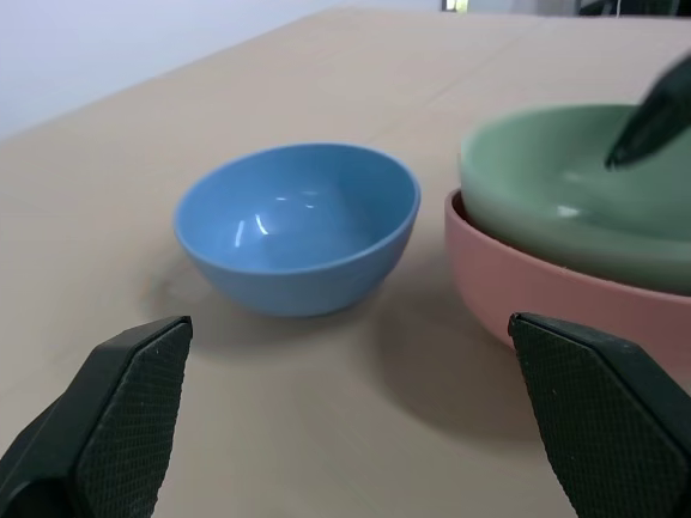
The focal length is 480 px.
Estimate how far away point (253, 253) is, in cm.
27.7
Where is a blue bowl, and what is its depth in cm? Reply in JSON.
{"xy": [297, 229], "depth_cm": 29.4}
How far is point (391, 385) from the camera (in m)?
0.211
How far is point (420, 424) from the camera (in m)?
0.195
